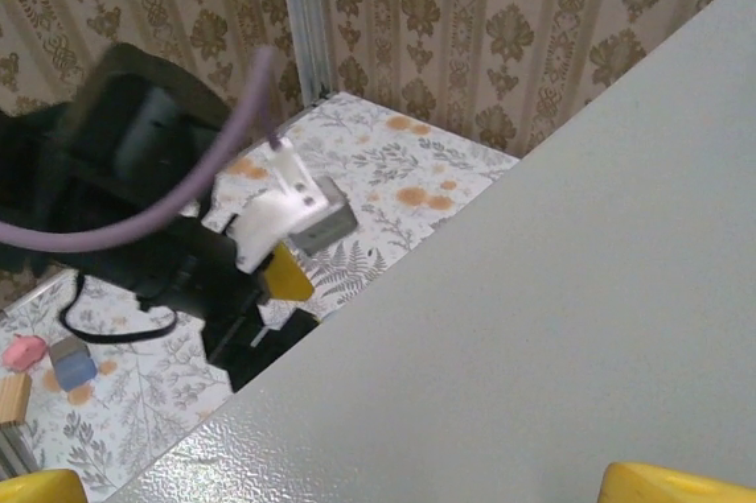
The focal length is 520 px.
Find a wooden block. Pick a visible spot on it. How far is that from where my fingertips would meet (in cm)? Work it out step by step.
Where the fingertips would meet: at (343, 491), depth ≈ 9.3 cm
Wooden block: at (13, 388), depth ≈ 56.5 cm
Forward = object depth - fingertip depth = 56.5 - 9.3 = 47.2 cm
Right of the fingertips ≈ -35.9 cm
Down from the fingertips ≈ 6.8 cm
Total distance = √(forward² + right² + down²) = √(47.2² + (-35.9)² + 6.8²) = 59.7 cm
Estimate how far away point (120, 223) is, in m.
0.25
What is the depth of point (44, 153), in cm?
25.2
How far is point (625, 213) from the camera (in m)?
0.17
